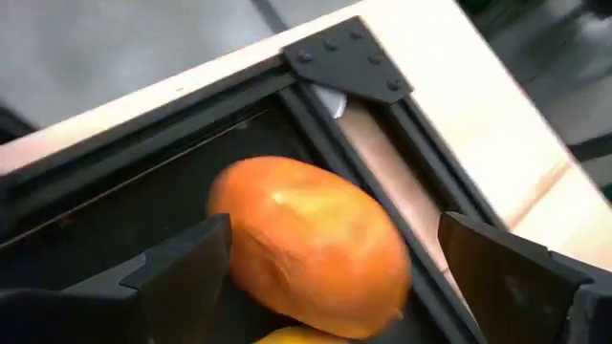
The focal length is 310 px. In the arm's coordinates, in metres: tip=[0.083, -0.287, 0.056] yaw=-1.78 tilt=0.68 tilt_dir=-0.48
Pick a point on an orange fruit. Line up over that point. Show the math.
Orange fruit: at (308, 246)
Going straight down, the gripper lands at: (342, 225)
Offset right in the picture ~ -0.012 m
Offset up in the picture ~ -0.008 m
Picture right, in the arm's axes = (cos(yaw), sin(yaw)) = (cos(-1.78), sin(-1.78)) = (-0.208, -0.978)
Picture up, in the arm's axes = (-sin(yaw), cos(yaw)) = (0.978, -0.208)
Move = offset right * picture right + offset up * picture up = -0.012 * (-0.208, -0.978) + (-0.008) * (0.978, -0.208) = (-0.005, 0.013) m
New position = tip + move = (0.083, -0.287) + (-0.005, 0.013) = (0.078, -0.274) m
Length of the move = sqrt((-0.005)**2 + 0.013**2) = 0.014 m
Lined up to begin with (within 0.02 m)? 0.014 < 0.02, so yes
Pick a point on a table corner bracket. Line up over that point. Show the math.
Table corner bracket: at (346, 58)
Going straight down, the gripper lands at: (342, 225)
Offset right in the picture ~ 0.022 m
Offset up in the picture ~ 0.112 m
Picture right, in the arm's axes = (cos(yaw), sin(yaw)) = (cos(-1.78), sin(-1.78)) = (-0.208, -0.978)
Picture up, in the arm's axes = (-sin(yaw), cos(yaw)) = (0.978, -0.208)
Move = offset right * picture right + offset up * picture up = 0.022 * (-0.208, -0.978) + 0.112 * (0.978, -0.208) = (0.105, -0.045) m
New position = tip + move = (0.083, -0.287) + (0.105, -0.045) = (0.188, -0.332) m
Length of the move = sqrt(0.105**2 + (-0.045)**2) = 0.114 m
Lined up to begin with (within 0.02 m)? 0.114 >= 0.02, so no
